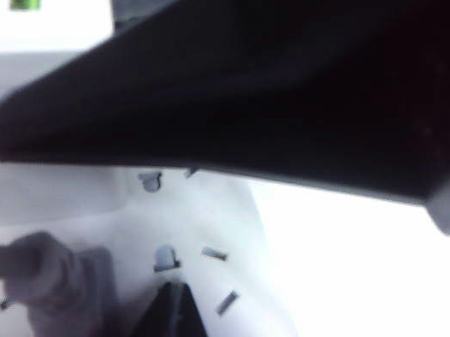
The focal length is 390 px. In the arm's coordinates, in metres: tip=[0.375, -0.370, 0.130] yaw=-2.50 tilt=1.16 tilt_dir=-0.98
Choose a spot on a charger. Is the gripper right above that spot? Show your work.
Charger: pixel (19, 29)
Where the gripper would land: (176, 288)
Error right in the picture ≈ -0.026 m
Error up in the picture ≈ 0.017 m
Picture right, in the arm's axes = (cos(yaw), sin(yaw)) = (cos(-2.50), sin(-2.50)) = (-0.801, -0.598)
Picture up, in the arm's axes = (-sin(yaw), cos(yaw)) = (0.598, -0.801)
Move = error right × picture right + error up × picture up = -0.026 × (-0.801, -0.598) + 0.017 × (0.598, -0.801) = (0.031, 0.002) m
Goal = tip + move = (0.375, -0.370) + (0.031, 0.002) = (0.406, -0.368) m
Length of the move = √(0.031² + 0.002²) = 0.031 m
Lined up (within 0.02 m)? 0.031 ≥ 0.02, so no
